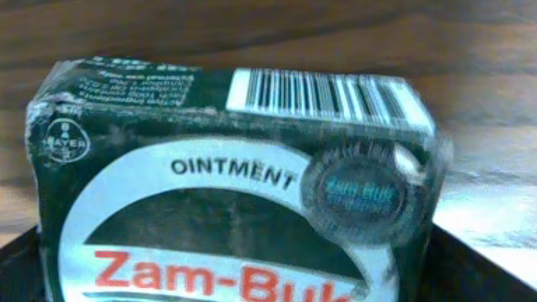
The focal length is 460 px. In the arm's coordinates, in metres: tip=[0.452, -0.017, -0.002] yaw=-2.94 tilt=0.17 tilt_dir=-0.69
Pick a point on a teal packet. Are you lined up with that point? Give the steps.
Teal packet: pixel (239, 182)
Spot straight below the gripper: (228, 245)
Offset right in the image ~ 0.003 m
Offset up in the image ~ 0.027 m
Image right, in the arm's axes = (cos(yaw), sin(yaw)) = (cos(-2.94), sin(-2.94)) = (-0.980, -0.200)
Image up, in the arm's axes = (-sin(yaw), cos(yaw)) = (0.200, -0.980)
Move = offset right * image right + offset up * image up = 0.003 * (-0.980, -0.200) + 0.027 * (0.200, -0.980) = (0.002, -0.027) m
Target = tip + move = (0.452, -0.017) + (0.002, -0.027) = (0.454, -0.044) m
Length of the move = sqrt(0.002**2 + (-0.027)**2) = 0.027 m
Lined up (within 0.02 m)? 0.027 >= 0.02, so no
